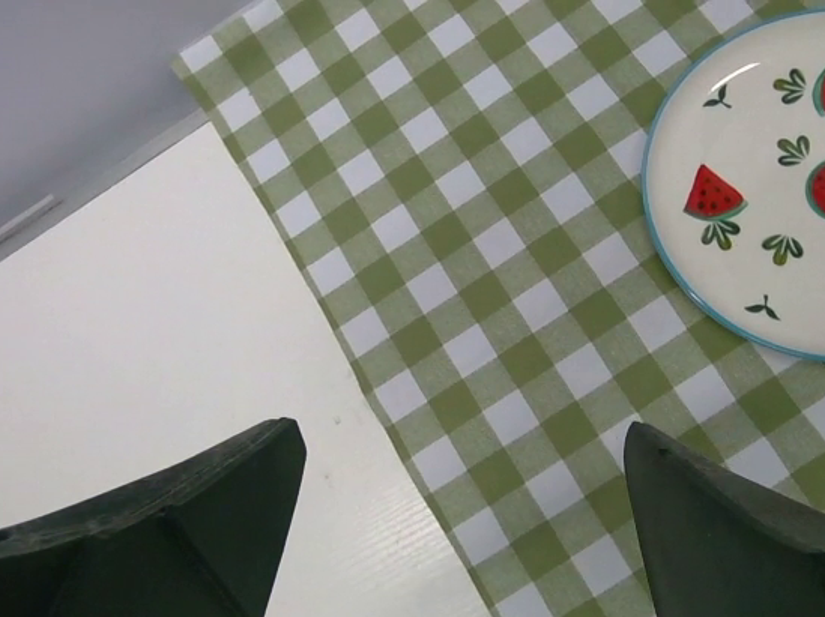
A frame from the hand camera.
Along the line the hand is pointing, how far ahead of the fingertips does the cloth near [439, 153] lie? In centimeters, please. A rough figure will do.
26cm
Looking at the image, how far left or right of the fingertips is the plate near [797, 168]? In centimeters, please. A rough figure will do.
right: 18cm
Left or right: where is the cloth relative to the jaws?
left
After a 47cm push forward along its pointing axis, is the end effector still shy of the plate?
no
